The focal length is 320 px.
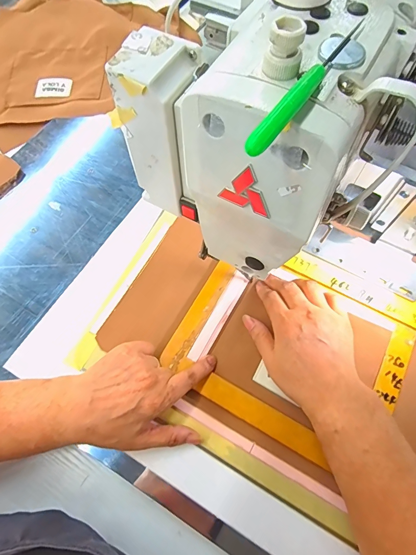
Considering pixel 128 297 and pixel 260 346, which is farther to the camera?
pixel 128 297

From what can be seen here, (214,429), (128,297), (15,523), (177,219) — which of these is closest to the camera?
(15,523)

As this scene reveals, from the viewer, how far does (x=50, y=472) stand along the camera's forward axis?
338 mm

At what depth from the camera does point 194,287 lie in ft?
1.307

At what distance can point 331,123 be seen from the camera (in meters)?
0.161

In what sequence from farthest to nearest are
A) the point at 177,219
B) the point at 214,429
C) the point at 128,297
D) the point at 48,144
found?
the point at 48,144 > the point at 177,219 > the point at 128,297 > the point at 214,429

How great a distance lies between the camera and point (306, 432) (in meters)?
0.319

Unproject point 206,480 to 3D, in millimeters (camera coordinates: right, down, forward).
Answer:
(-2, 201, 322)

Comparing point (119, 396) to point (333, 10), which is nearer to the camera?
point (333, 10)

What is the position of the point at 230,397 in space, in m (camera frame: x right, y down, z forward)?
(0.024, 0.127, 0.344)

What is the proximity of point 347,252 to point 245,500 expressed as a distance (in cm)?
29.5

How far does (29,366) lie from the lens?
36.8 centimetres

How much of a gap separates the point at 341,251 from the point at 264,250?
0.180 metres

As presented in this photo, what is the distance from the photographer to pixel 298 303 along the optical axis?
33.3 cm

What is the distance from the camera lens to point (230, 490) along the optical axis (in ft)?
1.042

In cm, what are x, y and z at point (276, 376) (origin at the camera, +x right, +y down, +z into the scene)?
(6.7, 9.7, 31.7)

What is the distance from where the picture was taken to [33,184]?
480 millimetres

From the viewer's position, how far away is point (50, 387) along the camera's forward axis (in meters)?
0.295

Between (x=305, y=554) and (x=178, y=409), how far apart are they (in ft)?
0.568

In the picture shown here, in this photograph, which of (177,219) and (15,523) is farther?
(177,219)

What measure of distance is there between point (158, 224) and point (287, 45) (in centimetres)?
30.2

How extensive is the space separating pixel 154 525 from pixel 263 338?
0.213 m

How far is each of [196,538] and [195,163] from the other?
0.343 m
